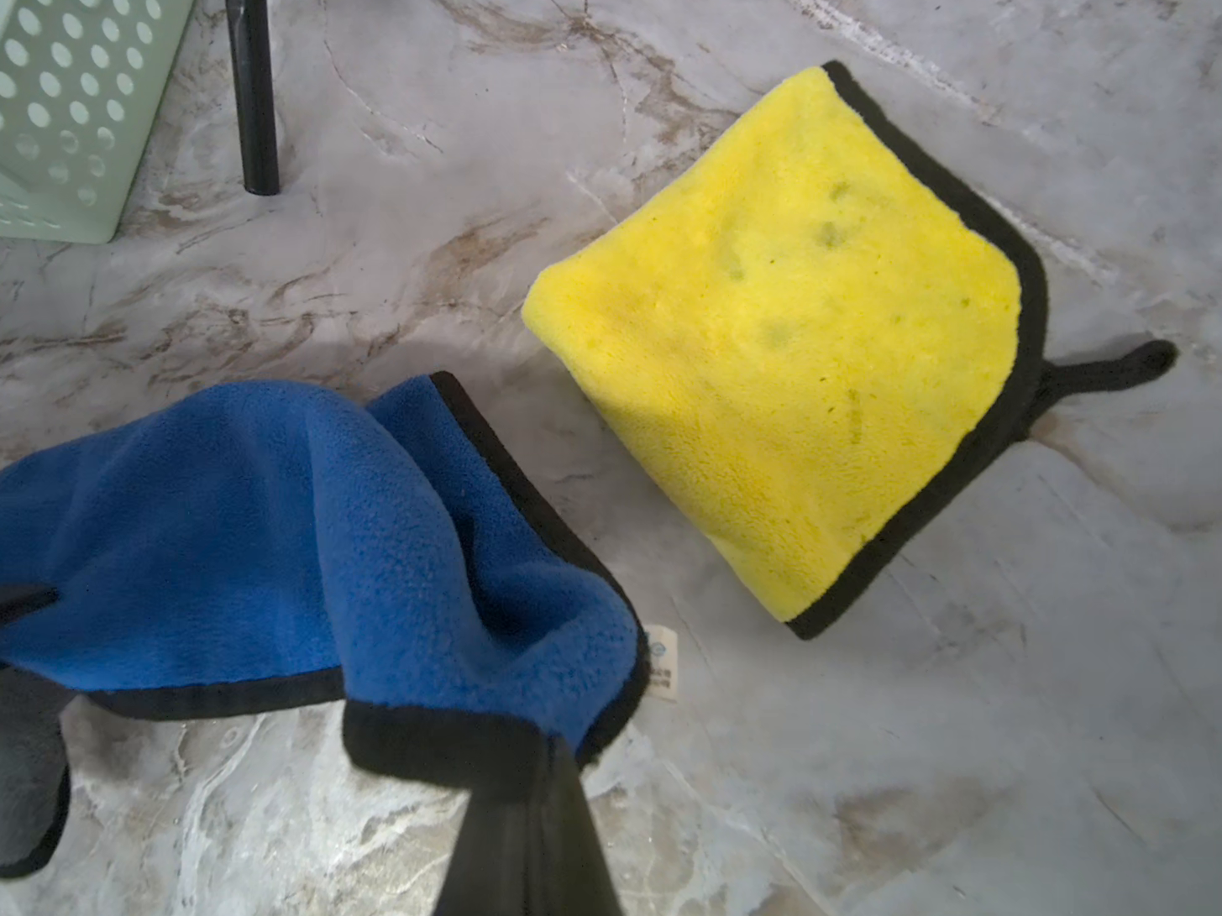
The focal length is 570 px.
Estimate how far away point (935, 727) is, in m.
0.190
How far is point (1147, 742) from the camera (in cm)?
18.0
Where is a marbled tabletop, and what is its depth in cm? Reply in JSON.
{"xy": [1043, 729], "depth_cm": 18.5}
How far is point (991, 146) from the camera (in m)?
0.235
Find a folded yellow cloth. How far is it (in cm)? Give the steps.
Location: (799, 337)
Edges: (654, 481), (995, 211)
Size in the image = sqrt((995 - 654)^2 + (481 - 211)^2) = 435 px
Real size ≈ 14.8 cm
Distance from the camera = focal length * real size / size in the image = 570 * 14.8 / 435 = 19.4 cm
